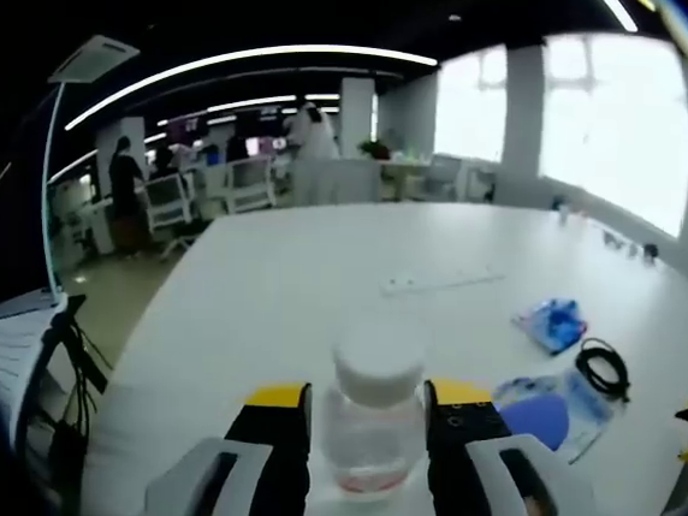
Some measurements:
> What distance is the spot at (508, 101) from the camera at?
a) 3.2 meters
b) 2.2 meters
b
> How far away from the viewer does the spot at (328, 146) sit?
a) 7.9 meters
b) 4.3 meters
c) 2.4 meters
c
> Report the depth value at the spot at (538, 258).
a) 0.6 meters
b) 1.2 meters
a
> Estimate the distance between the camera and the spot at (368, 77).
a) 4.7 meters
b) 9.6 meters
a
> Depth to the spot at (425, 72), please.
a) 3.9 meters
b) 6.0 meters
a
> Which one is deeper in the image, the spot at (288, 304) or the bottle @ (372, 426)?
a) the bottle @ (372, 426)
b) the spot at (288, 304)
b
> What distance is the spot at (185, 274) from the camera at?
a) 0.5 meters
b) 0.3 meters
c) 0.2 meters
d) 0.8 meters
a
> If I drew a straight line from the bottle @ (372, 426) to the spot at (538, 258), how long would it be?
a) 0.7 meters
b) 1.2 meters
a
